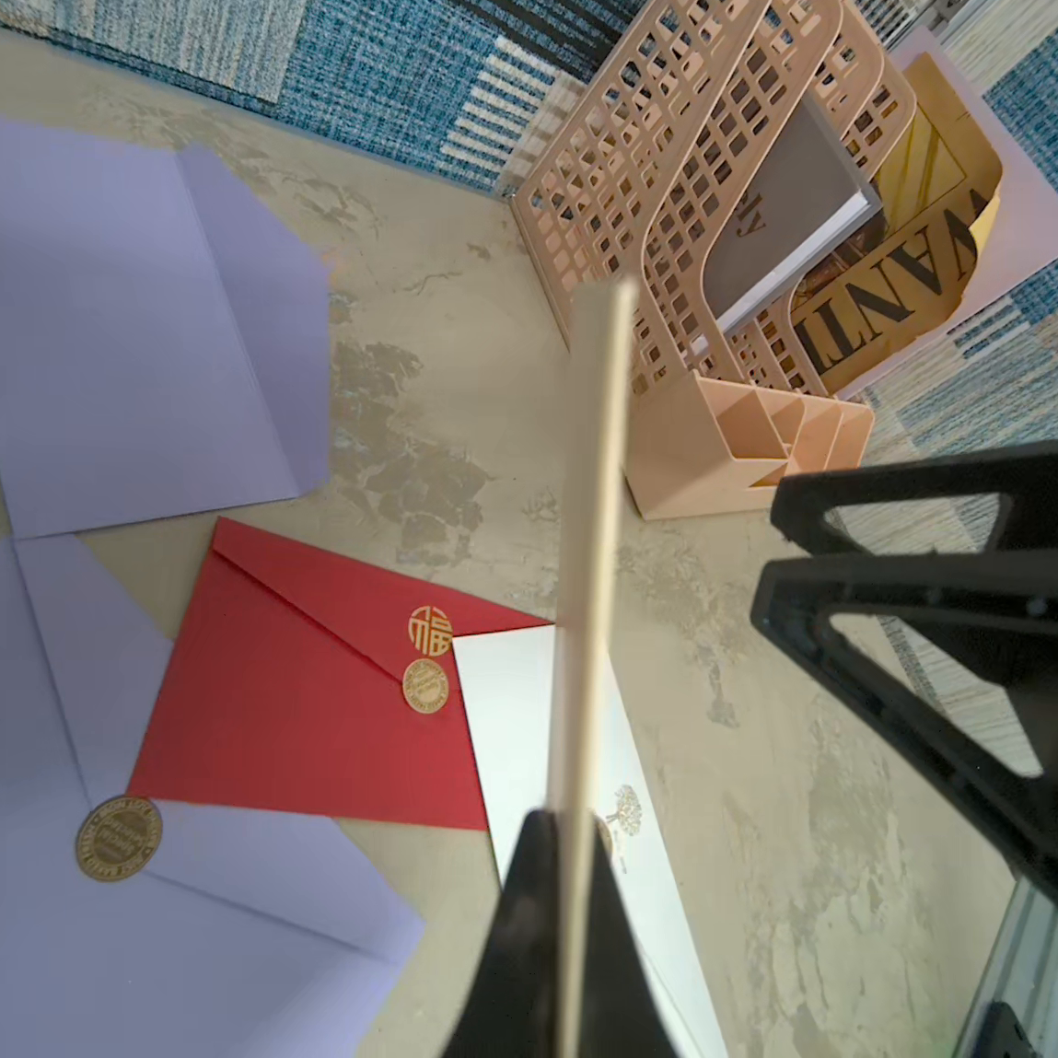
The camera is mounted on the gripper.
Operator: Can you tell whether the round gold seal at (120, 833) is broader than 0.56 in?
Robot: Yes.
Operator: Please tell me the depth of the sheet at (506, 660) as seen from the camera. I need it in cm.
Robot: 34.1
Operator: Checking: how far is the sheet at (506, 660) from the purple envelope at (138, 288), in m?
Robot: 0.259
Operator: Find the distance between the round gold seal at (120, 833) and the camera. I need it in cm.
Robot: 21.2
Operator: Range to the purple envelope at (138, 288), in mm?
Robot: 309
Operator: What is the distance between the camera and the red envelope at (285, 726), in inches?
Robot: 10.2
